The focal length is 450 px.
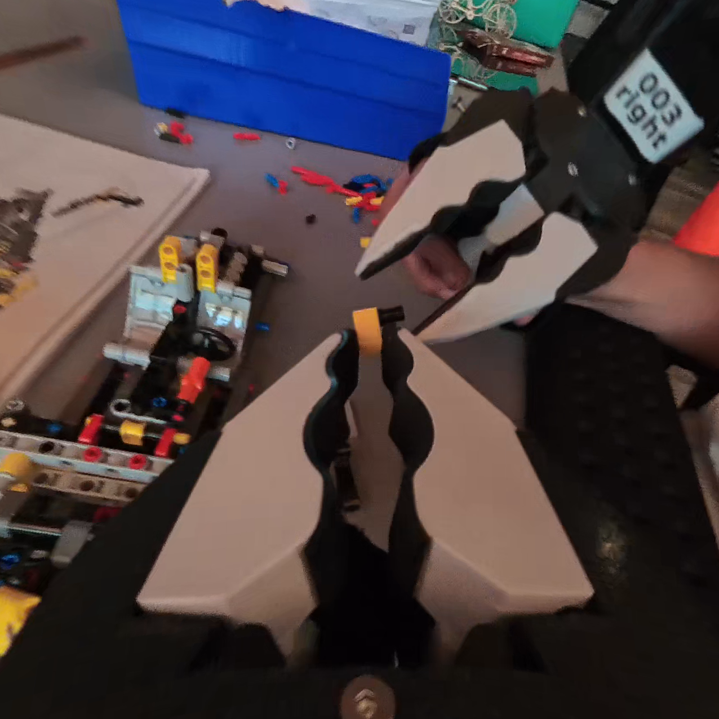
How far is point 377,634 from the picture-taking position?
6.68 inches

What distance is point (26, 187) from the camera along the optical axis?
1.045ft

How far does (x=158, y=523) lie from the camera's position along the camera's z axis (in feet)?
0.246

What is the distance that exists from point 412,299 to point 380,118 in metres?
0.228

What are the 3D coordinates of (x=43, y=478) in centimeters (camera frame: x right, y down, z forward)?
(-11.9, 4.6, 17.4)

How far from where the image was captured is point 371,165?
470 millimetres

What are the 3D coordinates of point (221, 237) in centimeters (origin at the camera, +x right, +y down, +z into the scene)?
(-7.5, -6.6, 25.9)

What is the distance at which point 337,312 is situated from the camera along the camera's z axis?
0.302m

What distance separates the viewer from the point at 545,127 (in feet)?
0.670

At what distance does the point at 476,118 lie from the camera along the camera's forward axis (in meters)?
0.192

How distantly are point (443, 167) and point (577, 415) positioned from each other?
160mm

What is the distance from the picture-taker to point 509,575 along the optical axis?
65 mm

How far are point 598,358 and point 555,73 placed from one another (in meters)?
0.993

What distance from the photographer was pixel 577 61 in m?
1.228

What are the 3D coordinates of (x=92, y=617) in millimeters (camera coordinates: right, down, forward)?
(-36, 35, 61)
